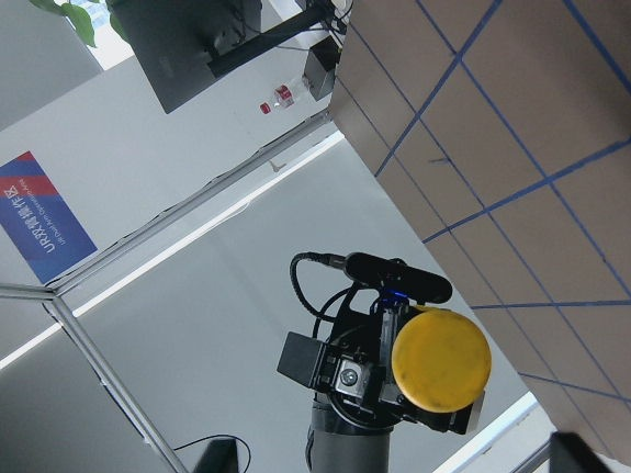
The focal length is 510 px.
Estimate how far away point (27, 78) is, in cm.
266.5
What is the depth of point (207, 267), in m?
2.63
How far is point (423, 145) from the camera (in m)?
1.10
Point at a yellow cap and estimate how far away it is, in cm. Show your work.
Location: (440, 348)
Edge pixels: (418, 406), (463, 316)
Apparent size = sqrt((463 - 418)^2 + (406 - 316)^2) = 101 px
Physical size ≈ 4.0 cm
Depth = focal length * physical size / apparent size = 510 * 4.0 / 101 = 20.2 cm
